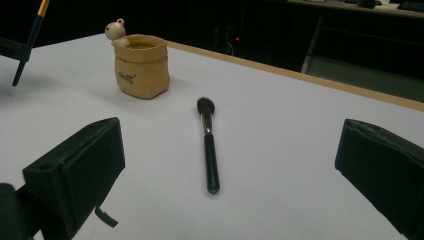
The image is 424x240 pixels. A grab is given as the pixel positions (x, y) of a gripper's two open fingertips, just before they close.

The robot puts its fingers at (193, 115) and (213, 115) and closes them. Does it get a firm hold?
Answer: No

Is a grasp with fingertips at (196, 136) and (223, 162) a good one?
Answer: No

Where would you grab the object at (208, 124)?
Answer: [[194, 140], [222, 140]]

